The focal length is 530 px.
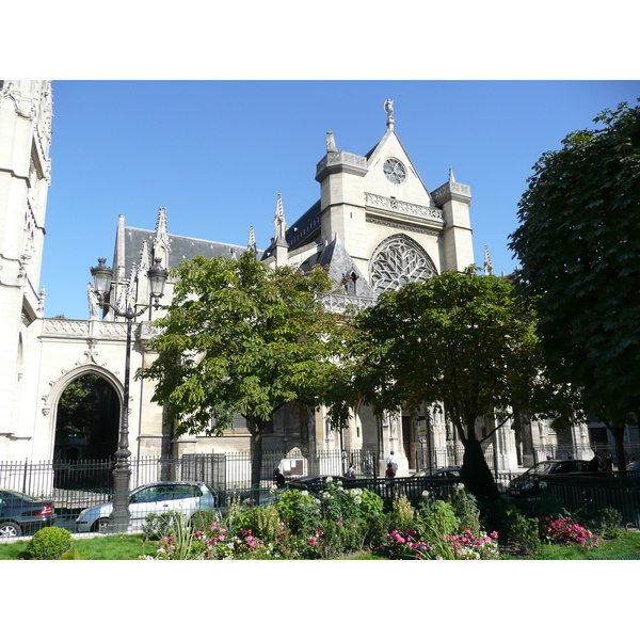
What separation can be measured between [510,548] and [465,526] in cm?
144

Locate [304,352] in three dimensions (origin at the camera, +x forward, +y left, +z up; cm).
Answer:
(1477, 43, -91)

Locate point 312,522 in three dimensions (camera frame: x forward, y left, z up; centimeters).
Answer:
(858, 13, -327)

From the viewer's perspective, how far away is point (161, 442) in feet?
76.6

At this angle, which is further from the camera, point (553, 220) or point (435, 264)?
point (435, 264)

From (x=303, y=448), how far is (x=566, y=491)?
13299 millimetres

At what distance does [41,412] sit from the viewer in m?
22.1

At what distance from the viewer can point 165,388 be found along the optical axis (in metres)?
15.4

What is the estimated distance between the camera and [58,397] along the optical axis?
2292 cm

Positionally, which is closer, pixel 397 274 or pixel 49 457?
pixel 49 457

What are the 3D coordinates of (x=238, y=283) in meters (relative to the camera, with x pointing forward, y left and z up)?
(15.53, 2.39, 1.08)

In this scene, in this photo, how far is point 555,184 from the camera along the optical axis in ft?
32.0

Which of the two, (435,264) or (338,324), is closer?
(338,324)

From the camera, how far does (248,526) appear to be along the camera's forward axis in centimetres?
852

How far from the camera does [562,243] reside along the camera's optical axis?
9922 mm

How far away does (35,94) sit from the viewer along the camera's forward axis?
880 inches

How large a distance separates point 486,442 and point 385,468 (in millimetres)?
7478

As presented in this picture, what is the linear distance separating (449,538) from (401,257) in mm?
28678

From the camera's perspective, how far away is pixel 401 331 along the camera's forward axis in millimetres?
14219

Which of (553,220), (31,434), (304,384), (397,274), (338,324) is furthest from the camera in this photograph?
(397,274)

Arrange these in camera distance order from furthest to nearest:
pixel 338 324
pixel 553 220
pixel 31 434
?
1. pixel 31 434
2. pixel 338 324
3. pixel 553 220

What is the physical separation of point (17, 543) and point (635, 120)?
13363 mm

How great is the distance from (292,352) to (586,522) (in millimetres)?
7828
